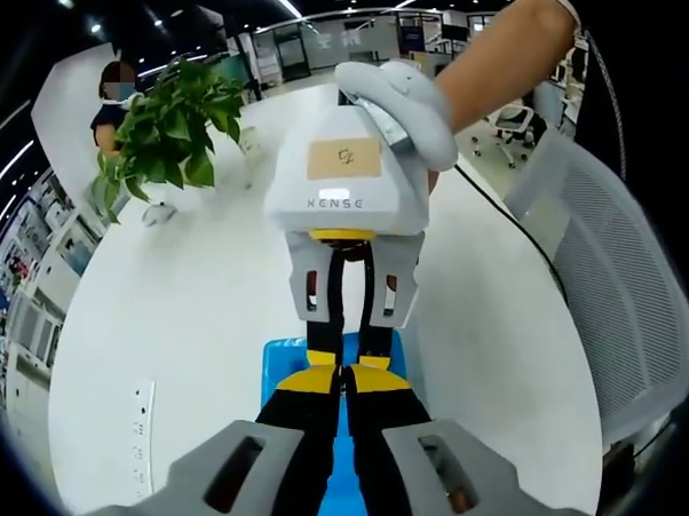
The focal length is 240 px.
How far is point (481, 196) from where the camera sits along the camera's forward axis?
0.360 metres

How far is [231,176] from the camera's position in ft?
1.802

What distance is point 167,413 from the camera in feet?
0.656

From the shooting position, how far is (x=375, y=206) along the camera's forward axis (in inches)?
3.03

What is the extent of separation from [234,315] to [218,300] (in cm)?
4.2

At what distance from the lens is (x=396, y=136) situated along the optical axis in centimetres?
8.1

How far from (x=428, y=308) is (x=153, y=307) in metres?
0.429

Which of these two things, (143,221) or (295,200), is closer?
(295,200)

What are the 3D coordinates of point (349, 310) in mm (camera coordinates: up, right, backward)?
(-60, 6, -273)

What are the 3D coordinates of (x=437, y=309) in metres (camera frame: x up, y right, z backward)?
(-0.058, 0.105, -0.253)

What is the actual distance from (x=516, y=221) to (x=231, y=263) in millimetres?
456

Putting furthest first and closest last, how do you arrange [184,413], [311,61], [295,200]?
[311,61] → [184,413] → [295,200]

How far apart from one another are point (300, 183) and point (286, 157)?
15 millimetres

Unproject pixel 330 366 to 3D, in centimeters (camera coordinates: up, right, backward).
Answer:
(-5.7, -0.7, -11.7)

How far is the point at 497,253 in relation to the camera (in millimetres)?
285

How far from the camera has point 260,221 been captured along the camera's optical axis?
1.325ft

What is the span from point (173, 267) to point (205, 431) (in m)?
0.305

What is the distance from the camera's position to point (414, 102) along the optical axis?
69mm

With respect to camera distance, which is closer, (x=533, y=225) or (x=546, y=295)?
(x=546, y=295)

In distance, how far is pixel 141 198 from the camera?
1.221 feet

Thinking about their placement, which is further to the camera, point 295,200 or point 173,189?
point 173,189

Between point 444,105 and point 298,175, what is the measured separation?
0.200 feet

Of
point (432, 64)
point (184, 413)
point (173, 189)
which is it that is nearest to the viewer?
point (184, 413)
